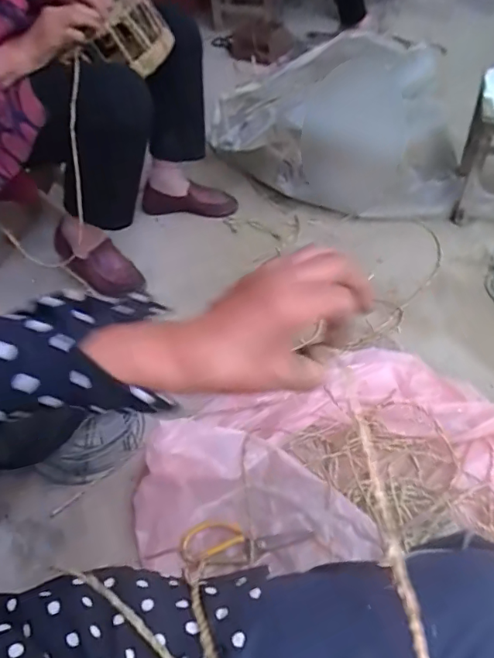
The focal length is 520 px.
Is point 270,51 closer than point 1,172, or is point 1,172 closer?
point 1,172

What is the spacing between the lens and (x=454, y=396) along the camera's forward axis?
3.112ft

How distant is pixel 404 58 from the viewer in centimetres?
137.0

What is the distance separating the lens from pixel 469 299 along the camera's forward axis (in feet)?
3.77

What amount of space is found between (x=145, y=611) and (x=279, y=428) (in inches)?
21.30

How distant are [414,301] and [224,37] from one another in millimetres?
1633

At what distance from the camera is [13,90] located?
0.91m

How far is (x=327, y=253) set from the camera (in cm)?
33.3

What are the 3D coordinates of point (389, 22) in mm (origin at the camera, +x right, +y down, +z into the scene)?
(623, -1343, 2263)

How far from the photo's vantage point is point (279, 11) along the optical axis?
229.5cm

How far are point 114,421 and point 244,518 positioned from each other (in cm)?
25.7

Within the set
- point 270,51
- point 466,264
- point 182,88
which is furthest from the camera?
point 270,51

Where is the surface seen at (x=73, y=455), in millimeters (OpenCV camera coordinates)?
(-290, 212, 864)

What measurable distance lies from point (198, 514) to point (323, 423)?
0.886ft

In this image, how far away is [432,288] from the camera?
3.890ft

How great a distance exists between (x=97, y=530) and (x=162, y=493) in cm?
12.8

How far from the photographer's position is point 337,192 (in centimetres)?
134.3

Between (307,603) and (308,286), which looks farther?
(307,603)

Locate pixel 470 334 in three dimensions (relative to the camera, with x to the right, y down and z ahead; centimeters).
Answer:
(46.9, 1.2, 108.3)

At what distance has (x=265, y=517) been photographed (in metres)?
0.80

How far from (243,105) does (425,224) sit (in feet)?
1.88

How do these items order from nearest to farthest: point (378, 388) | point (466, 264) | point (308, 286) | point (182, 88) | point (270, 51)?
point (308, 286) → point (378, 388) → point (182, 88) → point (466, 264) → point (270, 51)

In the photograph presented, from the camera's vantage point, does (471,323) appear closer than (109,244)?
Yes
